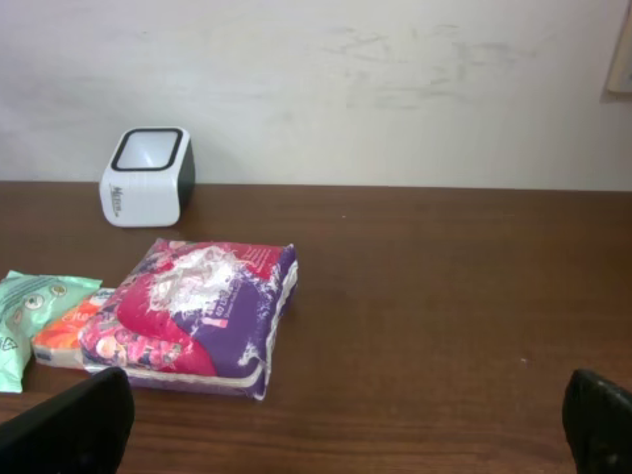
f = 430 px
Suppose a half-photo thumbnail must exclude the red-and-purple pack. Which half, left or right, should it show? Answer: right
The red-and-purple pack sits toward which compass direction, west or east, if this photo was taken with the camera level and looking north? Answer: west
